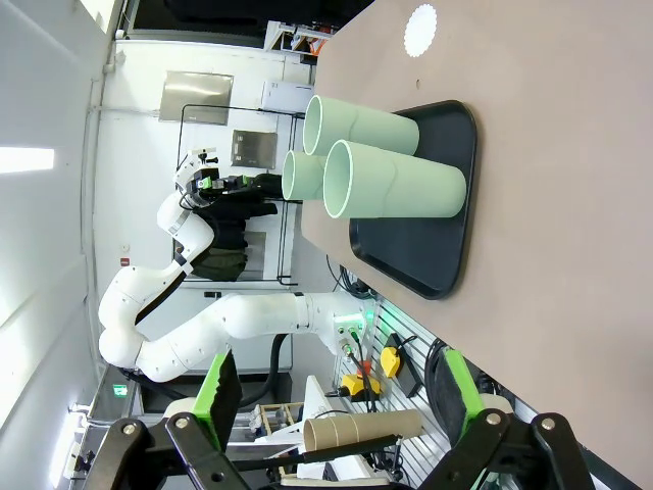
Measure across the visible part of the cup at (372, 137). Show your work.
True size: about 17.3 cm
Edge pixels: (304, 123), (416, 146)
Apparent size = sqrt((416 - 304)^2 + (146 - 123)^2) = 114 px
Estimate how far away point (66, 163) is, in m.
2.816
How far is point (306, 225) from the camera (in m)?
1.078
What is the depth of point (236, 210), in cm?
393.1
